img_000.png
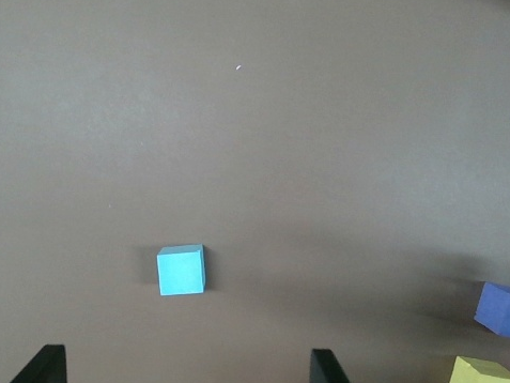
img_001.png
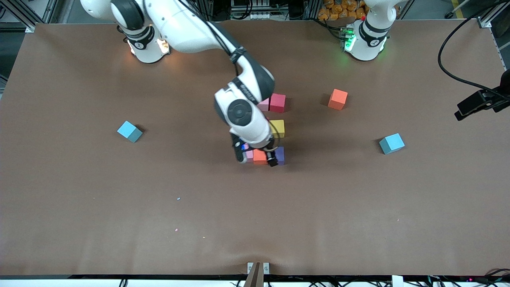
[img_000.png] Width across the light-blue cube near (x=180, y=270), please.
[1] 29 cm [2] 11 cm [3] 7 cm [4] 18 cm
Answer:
[3]
